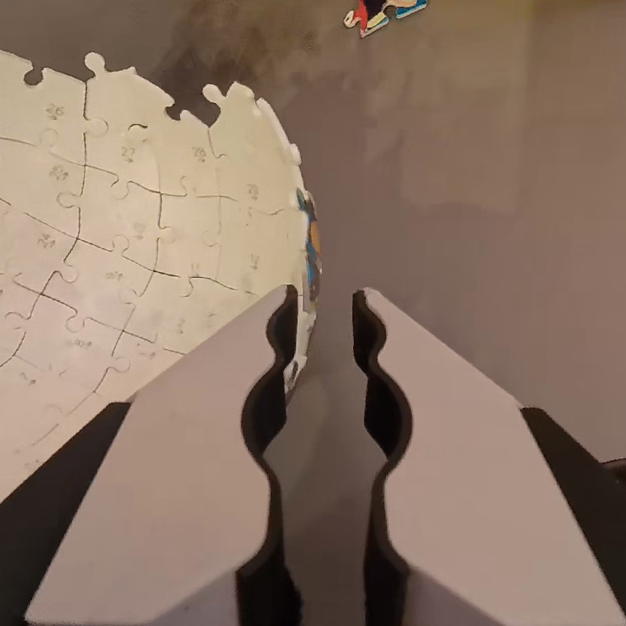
Work out whether the surface at x=511, y=379 or the surface at x=389, y=435 is the more distant one.
A: the surface at x=511, y=379
B: the surface at x=389, y=435
A: the surface at x=511, y=379

Please compute the straight-line distance between the surface at x=563, y=303 and the surface at x=358, y=328.
A: 4.8cm
B: 17.3cm
C: 32.7cm
D: 9.1cm
D: 9.1cm

What's the distance from my viewpoint to the half-built puzzle ball at x=96, y=271?
A: 33.9cm
B: 19.8cm
C: 11.6cm
B: 19.8cm

the camera and the surface at x=615, y=335 less than 30cm apart?
A: No
B: Yes
B: Yes

